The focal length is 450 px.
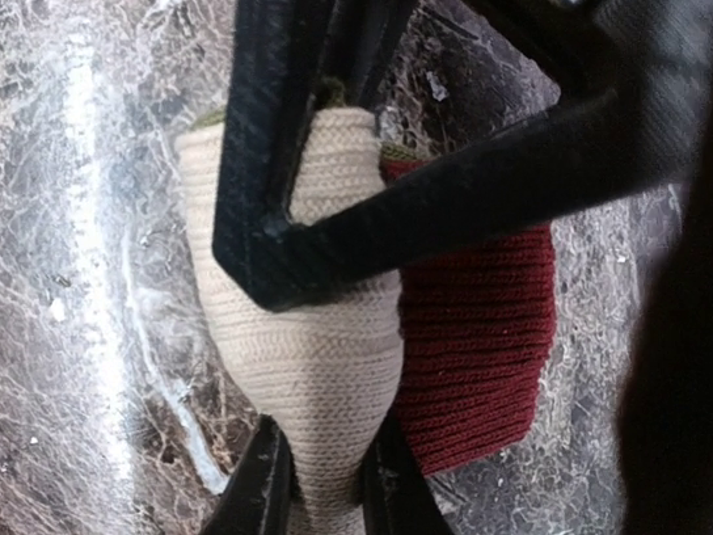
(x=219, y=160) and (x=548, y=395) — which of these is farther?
(x=548, y=395)

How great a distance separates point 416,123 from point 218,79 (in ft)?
0.157

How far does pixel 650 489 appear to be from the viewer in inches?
5.48

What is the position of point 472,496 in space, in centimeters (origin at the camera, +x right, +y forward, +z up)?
(3.4, 11.5, -6.5)

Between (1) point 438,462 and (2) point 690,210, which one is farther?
(2) point 690,210

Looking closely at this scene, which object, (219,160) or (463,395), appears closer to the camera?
(219,160)

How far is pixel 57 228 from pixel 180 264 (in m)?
0.030

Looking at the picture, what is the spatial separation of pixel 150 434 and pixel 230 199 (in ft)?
0.202

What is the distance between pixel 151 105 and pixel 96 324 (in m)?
0.050

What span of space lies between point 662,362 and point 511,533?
0.080 m

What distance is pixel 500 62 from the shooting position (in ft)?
0.366

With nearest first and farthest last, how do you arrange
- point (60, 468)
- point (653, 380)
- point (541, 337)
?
point (60, 468) → point (541, 337) → point (653, 380)

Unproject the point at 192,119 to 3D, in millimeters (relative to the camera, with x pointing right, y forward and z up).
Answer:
(-36, 91, 33)

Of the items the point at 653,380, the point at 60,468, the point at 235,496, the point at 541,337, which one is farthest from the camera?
the point at 653,380

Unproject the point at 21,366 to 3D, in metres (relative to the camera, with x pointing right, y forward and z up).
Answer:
(-0.077, 0.082, -0.023)

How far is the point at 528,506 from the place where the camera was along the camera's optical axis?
121 millimetres

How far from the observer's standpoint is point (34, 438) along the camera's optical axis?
3.26 inches

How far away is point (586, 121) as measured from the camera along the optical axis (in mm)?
39

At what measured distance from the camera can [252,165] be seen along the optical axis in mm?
61

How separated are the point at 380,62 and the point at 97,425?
98 millimetres

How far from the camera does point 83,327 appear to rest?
0.086 meters

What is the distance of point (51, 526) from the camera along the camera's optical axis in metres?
0.084

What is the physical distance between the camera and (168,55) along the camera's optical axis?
0.088 m
